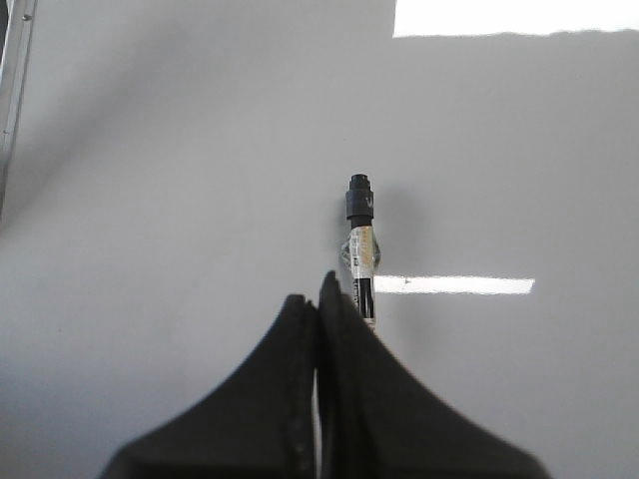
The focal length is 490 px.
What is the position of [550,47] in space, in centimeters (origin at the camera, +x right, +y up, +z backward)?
(19.4, 14.3, -41.6)

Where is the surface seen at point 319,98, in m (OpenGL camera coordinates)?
(0.000, 0.100, -0.413)

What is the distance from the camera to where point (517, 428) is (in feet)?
1.157

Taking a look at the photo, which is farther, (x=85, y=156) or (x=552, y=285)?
(x=85, y=156)

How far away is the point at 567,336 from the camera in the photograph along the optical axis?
365 mm

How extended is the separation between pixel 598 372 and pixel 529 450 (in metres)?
0.076

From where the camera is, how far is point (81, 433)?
1.176ft

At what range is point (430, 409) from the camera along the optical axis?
70 mm

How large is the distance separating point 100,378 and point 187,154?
184 millimetres

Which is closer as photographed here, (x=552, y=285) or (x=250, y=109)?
(x=552, y=285)

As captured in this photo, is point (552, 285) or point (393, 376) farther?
point (552, 285)

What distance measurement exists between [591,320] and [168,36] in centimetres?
41.4

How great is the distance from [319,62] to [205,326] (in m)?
0.237

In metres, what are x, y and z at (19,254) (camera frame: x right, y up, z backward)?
(-0.237, -0.030, -0.390)

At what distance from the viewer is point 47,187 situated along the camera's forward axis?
0.402 metres

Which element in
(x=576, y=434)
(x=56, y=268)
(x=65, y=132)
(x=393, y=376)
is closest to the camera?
(x=393, y=376)

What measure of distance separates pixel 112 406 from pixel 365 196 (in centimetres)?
24.2

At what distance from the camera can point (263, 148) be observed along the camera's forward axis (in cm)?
40.4

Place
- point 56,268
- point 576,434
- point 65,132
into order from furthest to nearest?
1. point 65,132
2. point 56,268
3. point 576,434

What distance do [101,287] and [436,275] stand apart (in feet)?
0.851

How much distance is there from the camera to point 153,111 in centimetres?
41.5

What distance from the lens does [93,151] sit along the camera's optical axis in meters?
0.408

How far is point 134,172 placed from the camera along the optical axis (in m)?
0.403
